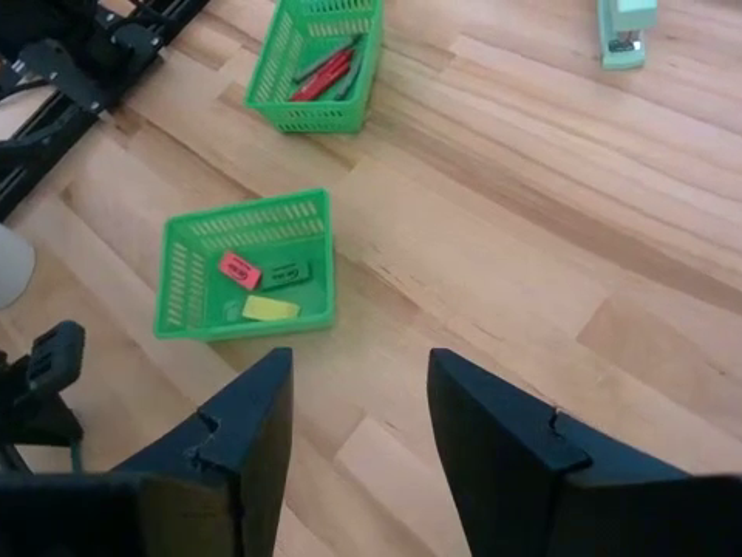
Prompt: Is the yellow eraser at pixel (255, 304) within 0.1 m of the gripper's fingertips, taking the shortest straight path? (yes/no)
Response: no

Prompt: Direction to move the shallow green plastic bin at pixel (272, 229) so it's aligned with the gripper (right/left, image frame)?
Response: right

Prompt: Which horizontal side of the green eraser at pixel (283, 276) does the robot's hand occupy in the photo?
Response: right

